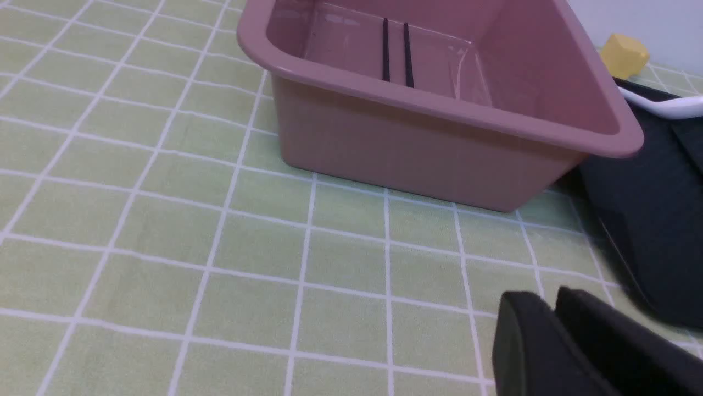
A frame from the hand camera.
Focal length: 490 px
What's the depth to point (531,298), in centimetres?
around 10.9 centimetres
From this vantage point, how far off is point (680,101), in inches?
around 19.3 inches
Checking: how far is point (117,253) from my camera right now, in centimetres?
around 24.2 centimetres
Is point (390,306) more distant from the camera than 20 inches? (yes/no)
no
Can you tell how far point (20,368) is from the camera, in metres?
around 0.196 metres
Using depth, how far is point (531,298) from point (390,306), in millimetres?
around 158 millimetres
